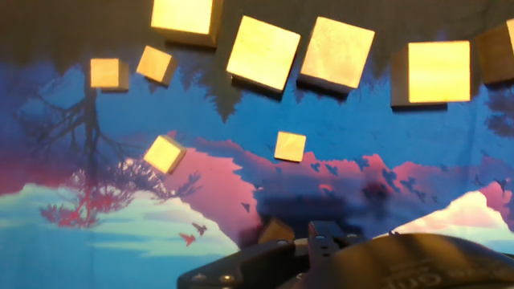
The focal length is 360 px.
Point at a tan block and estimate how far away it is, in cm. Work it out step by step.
Position in the image: (109, 69)
Opposite edges: (91, 74), (128, 74)
Size in pixels = 128 - 91 = 37 px
Real size ≈ 3.9 cm
Distance = focal length * real size / size in pixels = 360 * 3.9 / 37 = 37.9 cm
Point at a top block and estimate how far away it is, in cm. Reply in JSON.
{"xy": [186, 19], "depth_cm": 36.0}
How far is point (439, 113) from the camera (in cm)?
41.9
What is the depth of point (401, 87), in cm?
38.2
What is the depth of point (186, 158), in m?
0.425
